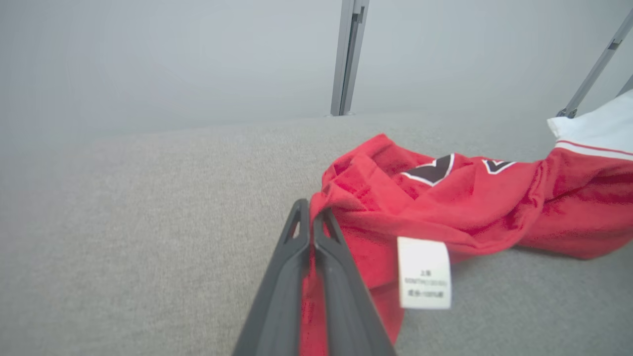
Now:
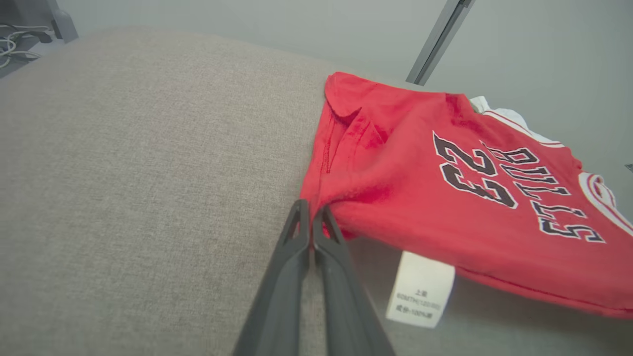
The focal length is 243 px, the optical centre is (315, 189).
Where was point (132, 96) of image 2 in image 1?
out of view
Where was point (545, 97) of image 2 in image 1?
[466, 79]
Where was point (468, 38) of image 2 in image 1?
[374, 51]
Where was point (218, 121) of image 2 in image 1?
[68, 289]
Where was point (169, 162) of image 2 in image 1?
out of view
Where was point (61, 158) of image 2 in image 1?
out of view
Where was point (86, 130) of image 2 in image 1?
out of view
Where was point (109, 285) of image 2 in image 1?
out of view
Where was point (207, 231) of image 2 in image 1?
out of view
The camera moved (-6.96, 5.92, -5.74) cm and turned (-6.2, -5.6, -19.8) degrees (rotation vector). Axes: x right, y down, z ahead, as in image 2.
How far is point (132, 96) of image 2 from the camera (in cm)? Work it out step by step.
Match in image 1: out of view, so can't triangulate
Estimated depth ≈ 23.7 cm
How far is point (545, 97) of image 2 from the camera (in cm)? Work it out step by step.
Match in image 1: (466, 79)
Lens distortion: too large to triangulate
Estimated depth ≈ 73.5 cm
